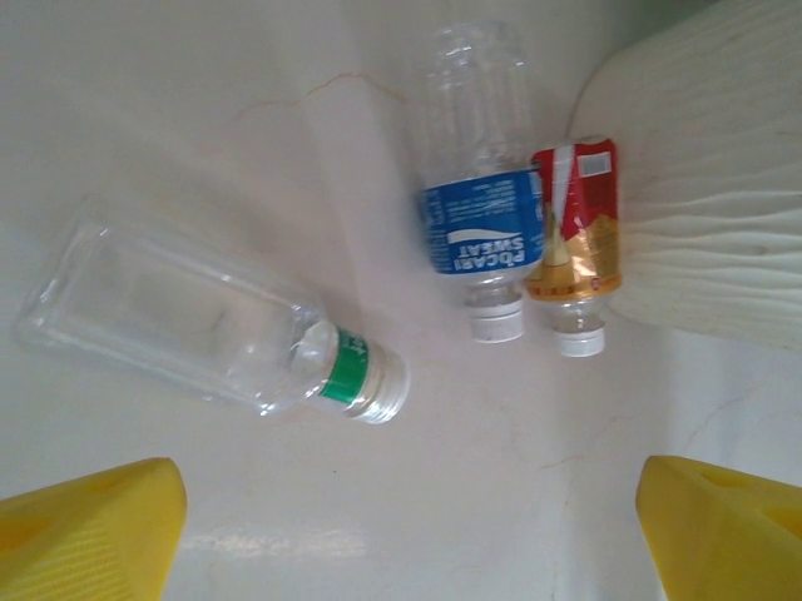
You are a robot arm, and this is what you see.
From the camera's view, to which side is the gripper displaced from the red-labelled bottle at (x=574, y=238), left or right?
Left.
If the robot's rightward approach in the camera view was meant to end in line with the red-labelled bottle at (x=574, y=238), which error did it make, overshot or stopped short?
Stopped short.
